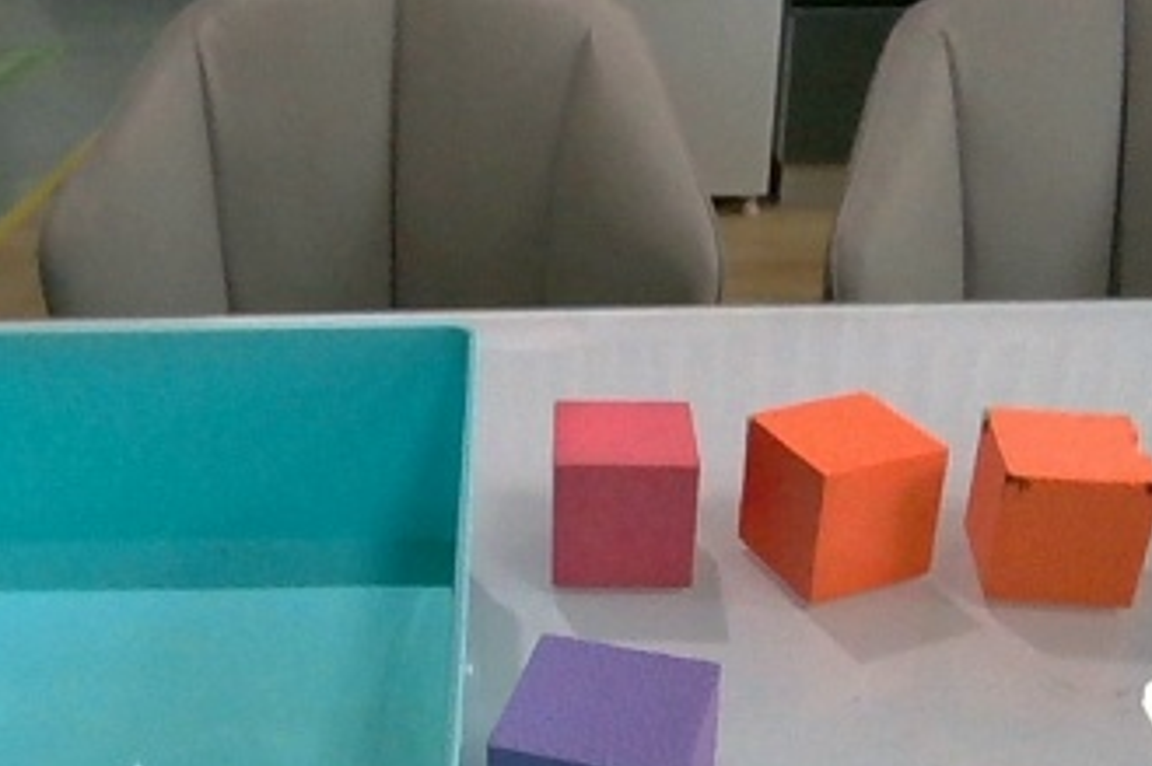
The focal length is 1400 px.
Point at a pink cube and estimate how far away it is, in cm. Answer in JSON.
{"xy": [628, 463], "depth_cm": 55.6}
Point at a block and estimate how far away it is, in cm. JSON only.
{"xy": [607, 739], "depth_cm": 40.4}
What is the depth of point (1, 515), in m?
0.612
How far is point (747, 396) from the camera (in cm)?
76.3
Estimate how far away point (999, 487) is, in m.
0.560
